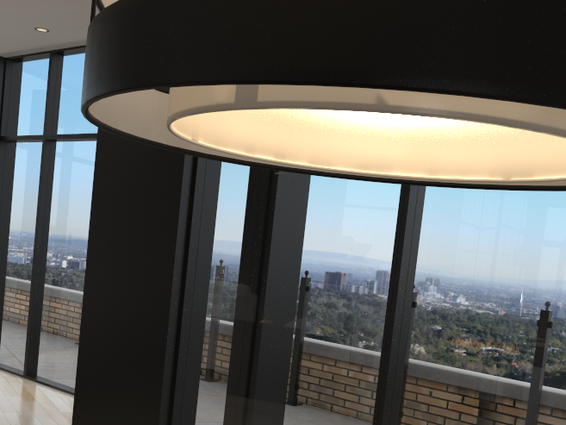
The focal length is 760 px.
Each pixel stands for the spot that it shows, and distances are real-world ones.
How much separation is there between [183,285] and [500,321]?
1.49 meters

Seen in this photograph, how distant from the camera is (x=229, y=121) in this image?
627mm

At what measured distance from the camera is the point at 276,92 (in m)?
0.53

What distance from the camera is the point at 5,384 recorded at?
590cm

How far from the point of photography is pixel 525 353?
8.16 feet

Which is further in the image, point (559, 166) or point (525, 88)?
point (559, 166)

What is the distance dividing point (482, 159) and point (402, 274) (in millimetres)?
2109

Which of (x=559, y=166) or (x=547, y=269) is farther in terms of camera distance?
(x=547, y=269)

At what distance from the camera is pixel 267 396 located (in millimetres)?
3143

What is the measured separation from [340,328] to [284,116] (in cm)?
244

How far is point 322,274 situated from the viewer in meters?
3.03

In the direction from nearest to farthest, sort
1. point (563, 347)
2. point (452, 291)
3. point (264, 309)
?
point (563, 347), point (452, 291), point (264, 309)

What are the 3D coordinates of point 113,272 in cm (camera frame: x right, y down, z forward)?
(-83, 29, 368)

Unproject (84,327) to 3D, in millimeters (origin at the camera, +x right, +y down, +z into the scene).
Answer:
(-1005, 578, 3781)

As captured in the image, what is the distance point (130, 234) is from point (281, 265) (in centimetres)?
86

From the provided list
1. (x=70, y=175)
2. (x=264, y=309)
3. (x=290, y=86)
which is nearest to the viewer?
(x=290, y=86)

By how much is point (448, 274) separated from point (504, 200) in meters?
0.31

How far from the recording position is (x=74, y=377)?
5.90 metres

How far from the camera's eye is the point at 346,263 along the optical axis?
9.73 ft

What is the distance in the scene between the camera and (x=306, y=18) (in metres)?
0.45

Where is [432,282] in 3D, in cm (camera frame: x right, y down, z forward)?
(53, 25, 273)

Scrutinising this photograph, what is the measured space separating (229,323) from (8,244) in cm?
401

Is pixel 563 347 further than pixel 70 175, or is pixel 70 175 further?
pixel 70 175
